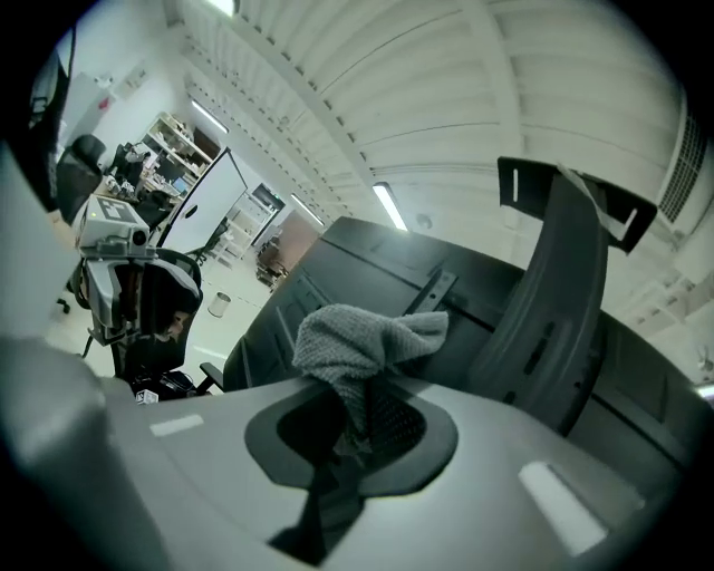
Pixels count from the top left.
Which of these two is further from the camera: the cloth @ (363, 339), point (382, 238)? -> point (382, 238)
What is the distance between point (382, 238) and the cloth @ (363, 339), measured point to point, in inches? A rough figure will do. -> 14
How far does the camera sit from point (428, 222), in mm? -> 1605
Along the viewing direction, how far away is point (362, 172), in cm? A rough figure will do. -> 197
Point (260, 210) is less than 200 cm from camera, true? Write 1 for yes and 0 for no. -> 0
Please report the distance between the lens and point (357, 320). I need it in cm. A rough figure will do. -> 9
